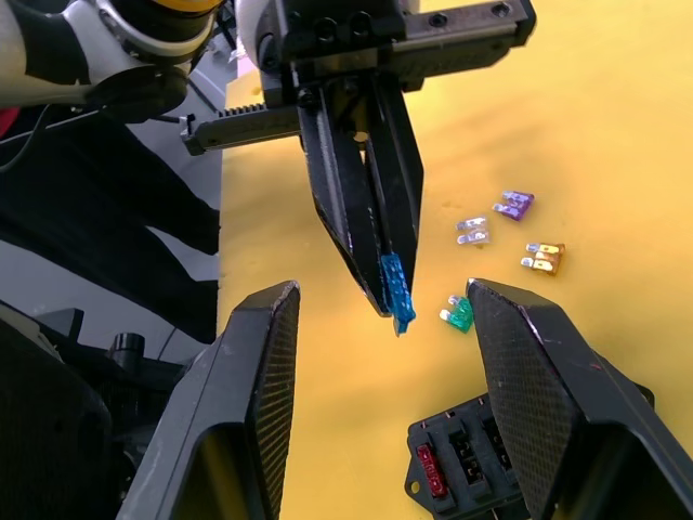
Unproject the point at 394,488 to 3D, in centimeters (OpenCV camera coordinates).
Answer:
(2.5, 10.7, 19.8)

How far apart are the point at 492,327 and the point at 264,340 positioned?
0.050 m

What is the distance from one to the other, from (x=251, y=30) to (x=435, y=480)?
7.45 inches

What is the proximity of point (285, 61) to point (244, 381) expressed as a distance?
9.6 cm

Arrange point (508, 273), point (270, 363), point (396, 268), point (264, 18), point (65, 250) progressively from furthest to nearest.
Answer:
1. point (65, 250)
2. point (508, 273)
3. point (264, 18)
4. point (396, 268)
5. point (270, 363)

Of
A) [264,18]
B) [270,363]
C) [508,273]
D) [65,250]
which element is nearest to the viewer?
[270,363]

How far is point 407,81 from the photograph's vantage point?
149mm

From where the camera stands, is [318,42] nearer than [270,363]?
No

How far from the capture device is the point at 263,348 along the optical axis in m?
0.069

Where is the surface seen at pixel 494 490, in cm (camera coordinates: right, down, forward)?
(6.1, 9.3, 16.9)

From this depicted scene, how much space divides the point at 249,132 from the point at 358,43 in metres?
0.056

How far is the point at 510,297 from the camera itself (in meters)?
0.083

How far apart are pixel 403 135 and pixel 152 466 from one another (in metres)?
0.106

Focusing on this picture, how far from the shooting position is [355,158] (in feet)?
0.412

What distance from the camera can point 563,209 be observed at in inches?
9.70

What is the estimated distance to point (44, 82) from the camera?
0.811ft

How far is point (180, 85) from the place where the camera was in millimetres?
294

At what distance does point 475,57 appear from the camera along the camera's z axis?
5.73 inches

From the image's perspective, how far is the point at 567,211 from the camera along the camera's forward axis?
245 millimetres

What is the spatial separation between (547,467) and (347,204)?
0.078 metres

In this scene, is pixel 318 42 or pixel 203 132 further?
pixel 203 132

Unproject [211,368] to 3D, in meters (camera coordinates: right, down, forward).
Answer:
(-0.021, 0.017, 0.067)

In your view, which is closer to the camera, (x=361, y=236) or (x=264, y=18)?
(x=361, y=236)
